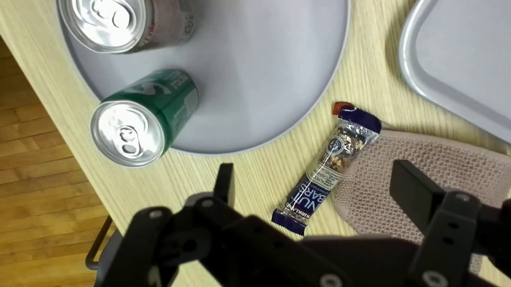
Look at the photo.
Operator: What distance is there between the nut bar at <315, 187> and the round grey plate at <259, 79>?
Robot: 12.8 centimeters
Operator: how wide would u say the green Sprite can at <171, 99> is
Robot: 5.3 centimeters
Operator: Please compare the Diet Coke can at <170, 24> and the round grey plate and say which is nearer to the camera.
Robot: the Diet Coke can
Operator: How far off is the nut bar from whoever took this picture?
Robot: 31.3 centimeters
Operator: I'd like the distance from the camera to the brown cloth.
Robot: 28.2 centimeters
